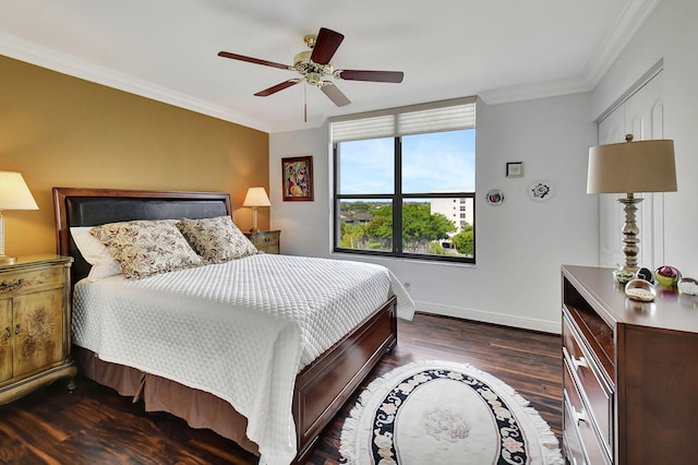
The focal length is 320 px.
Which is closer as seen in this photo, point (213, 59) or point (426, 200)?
point (213, 59)

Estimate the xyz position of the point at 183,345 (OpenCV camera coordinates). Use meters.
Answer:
(-0.90, 0.62, 1.78)

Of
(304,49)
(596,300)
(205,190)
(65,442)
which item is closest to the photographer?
(596,300)

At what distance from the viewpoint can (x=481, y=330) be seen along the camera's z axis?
337 centimetres

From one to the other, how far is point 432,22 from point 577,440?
95.8 inches

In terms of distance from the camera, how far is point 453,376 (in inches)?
95.5

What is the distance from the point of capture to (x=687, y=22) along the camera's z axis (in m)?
1.49

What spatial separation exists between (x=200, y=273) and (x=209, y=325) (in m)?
0.85

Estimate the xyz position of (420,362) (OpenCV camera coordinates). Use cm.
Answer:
(58, 106, 265)

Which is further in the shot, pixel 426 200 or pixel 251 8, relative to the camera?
pixel 426 200

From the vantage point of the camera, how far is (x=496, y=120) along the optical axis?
341cm

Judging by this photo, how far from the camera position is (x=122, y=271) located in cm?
233

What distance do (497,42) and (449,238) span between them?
2.05 m

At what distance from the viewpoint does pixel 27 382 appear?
6.80ft

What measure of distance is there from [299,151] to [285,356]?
355 cm

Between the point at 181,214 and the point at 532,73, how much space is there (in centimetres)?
367

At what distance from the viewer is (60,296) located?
2.23m

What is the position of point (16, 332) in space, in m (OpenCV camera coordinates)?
(-2.08, 0.63, 2.04)

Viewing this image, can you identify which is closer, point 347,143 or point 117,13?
point 117,13

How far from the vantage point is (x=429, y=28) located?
223cm

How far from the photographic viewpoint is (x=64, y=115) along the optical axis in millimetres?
2660

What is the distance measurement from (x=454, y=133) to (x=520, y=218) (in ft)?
3.94

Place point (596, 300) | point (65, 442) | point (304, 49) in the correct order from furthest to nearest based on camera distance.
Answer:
1. point (304, 49)
2. point (65, 442)
3. point (596, 300)
